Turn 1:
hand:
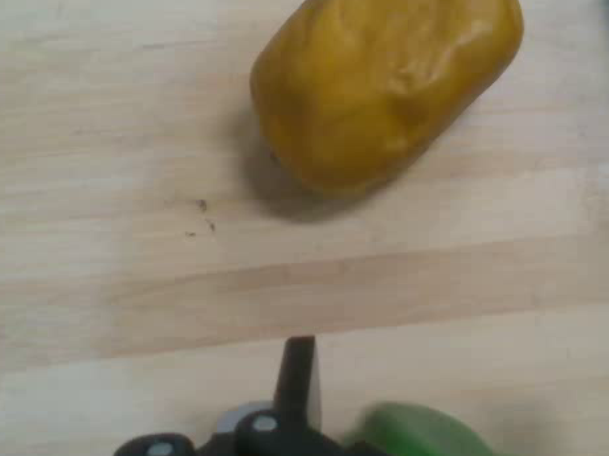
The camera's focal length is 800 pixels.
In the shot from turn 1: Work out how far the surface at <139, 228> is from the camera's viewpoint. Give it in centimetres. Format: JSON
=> {"result_cm": 27.0}
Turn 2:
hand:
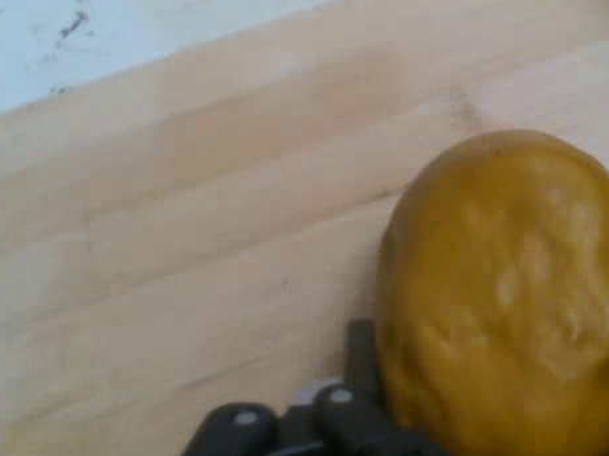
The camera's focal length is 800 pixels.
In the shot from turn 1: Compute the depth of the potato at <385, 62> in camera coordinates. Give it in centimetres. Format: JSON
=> {"result_cm": 23.0}
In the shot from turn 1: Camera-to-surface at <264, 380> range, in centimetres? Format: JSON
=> {"result_cm": 25.4}
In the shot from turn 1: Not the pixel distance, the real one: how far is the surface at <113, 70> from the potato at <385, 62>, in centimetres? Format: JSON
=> {"result_cm": 10.8}
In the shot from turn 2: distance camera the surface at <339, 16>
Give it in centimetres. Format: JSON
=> {"result_cm": 25.0}
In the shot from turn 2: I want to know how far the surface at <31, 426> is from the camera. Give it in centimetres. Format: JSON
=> {"result_cm": 21.6}
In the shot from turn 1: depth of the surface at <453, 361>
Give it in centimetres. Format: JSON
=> {"result_cm": 25.4}
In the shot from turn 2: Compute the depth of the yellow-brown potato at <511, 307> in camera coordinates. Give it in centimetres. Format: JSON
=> {"result_cm": 14.3}
